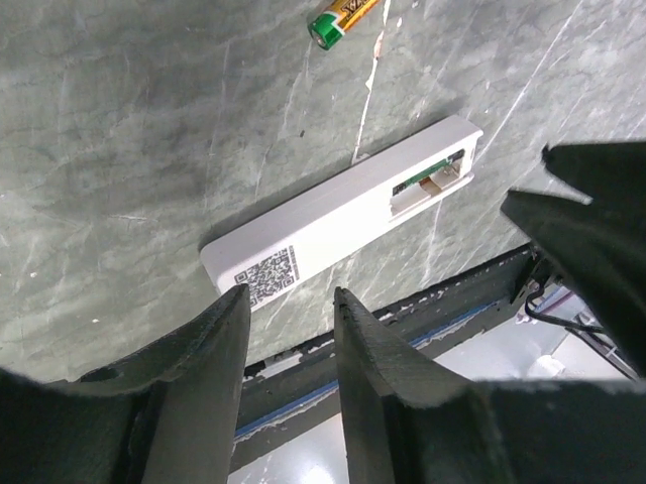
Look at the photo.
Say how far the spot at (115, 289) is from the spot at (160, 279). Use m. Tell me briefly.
About 0.019 m.
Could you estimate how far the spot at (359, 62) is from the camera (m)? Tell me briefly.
About 0.176 m.
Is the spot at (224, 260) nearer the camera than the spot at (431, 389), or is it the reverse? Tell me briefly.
The spot at (431, 389) is nearer.
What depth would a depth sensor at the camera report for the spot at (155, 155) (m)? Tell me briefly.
I'd estimate 0.149 m.
